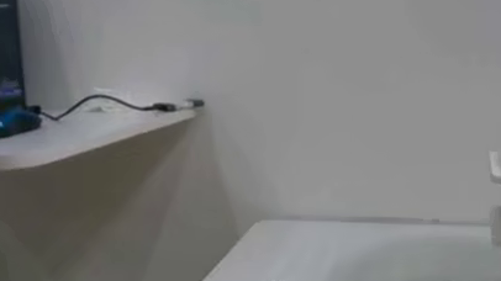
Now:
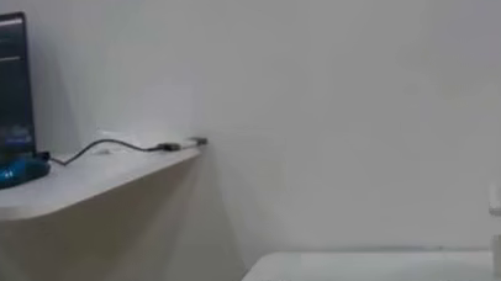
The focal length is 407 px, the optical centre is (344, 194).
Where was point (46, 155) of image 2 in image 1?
[36, 109]
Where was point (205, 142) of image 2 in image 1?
[201, 104]
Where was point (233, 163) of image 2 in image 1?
[230, 127]
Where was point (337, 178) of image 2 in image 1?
[335, 146]
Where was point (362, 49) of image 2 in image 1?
[366, 15]
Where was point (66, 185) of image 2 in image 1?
[57, 139]
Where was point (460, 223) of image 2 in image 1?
[456, 197]
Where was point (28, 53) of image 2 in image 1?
[18, 1]
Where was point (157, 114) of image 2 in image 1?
[152, 72]
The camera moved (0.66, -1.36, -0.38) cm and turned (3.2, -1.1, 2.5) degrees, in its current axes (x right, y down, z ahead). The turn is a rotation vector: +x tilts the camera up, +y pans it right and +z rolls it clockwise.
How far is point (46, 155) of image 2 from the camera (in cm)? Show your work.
Same point in image 1: (36, 109)
Lens distortion: small
Corrected for the turn = (36, 109) rotated by (-3.2, 1.1, -2.5) degrees = (48, 146)
Disparity in y = 146 - 155 = -9 px, too small to triangulate
Depth by eye ≈ 62.5 cm
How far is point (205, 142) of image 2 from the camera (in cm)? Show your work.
Same point in image 1: (201, 104)
Lens distortion: small
Corrected for the turn = (201, 104) rotated by (-3.2, 1.1, -2.5) degrees = (208, 134)
Disparity in y = 134 - 142 = -8 px, too small to triangulate
Depth by eye ≈ 71.6 cm
